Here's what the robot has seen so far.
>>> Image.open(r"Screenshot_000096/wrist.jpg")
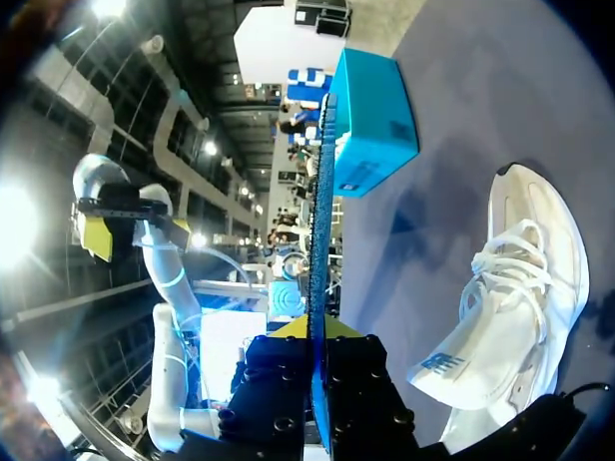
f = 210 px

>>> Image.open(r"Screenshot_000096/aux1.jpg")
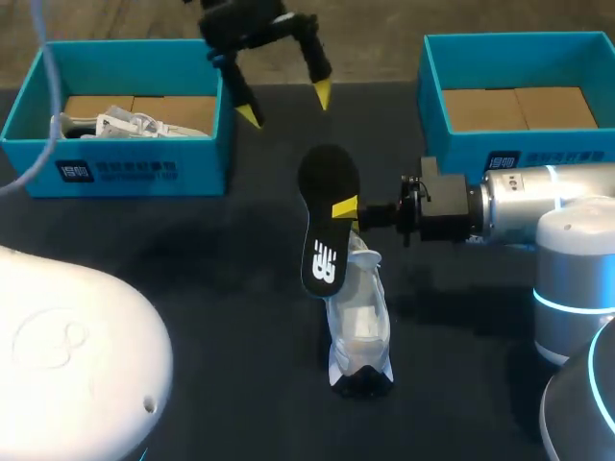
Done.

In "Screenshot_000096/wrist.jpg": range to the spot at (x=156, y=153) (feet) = 14
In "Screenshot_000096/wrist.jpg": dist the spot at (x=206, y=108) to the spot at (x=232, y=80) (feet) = 5
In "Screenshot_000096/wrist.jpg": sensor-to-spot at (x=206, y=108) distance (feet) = 19
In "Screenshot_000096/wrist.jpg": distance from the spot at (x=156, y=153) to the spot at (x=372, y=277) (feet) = 20
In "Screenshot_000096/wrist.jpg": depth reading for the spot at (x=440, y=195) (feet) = 1
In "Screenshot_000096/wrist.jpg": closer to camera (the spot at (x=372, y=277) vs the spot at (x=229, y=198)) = spot at (x=372, y=277)
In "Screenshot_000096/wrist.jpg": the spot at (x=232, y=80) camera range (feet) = 17
